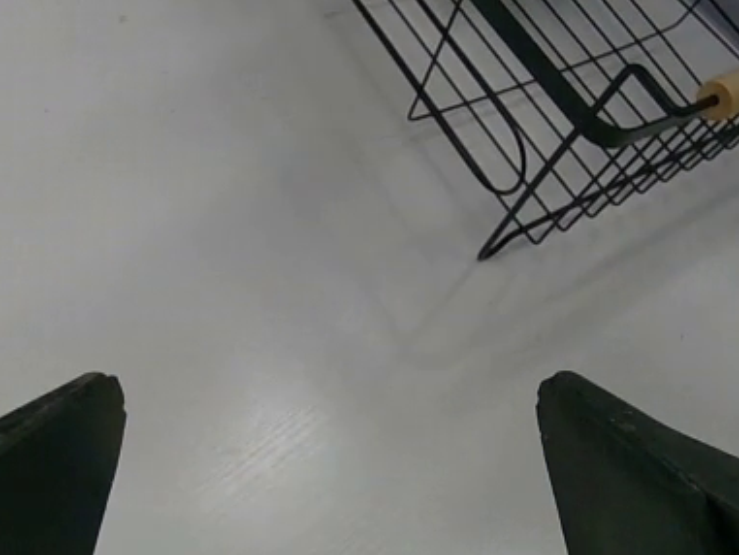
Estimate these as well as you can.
quick q: the spot at pixel (6, 336) under 0.3 m from the cam? Return a boolean.
false
How much extra distance from the camera does the spot at pixel (511, 404) have compared with the spot at pixel (284, 482) in meters? Number only.
0.059
Answer this for the image: the spot at pixel (575, 297) closer to the camera than the spot at pixel (445, 552)? Return a boolean.
false
What is the Euclidean distance between the spot at pixel (445, 552) and the spot at pixel (511, 404) in meters? Number only.
0.098
i need the depth for the spot at pixel (726, 460)
Use meters. Number only.
0.096
In three-dimensional space, how far apart are the spot at pixel (726, 460) and the spot at pixel (284, 482) in meters? Number only.
0.318
What is the distance between the camera and the spot at pixel (233, 497) in meters? Number only.
0.379
How far is the spot at pixel (233, 497) away from the spot at pixel (6, 336) in meters? Number only.
0.142
